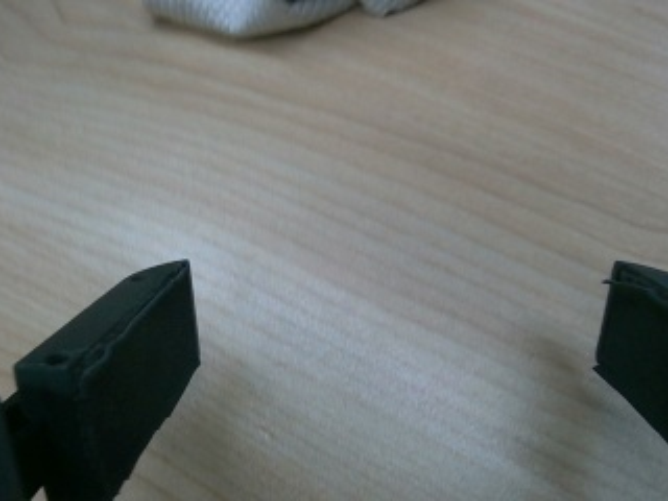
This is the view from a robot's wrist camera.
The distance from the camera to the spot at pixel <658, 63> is 0.148 m.
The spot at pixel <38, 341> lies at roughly 0.115 m from the camera.
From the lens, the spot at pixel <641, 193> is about 0.125 m away.
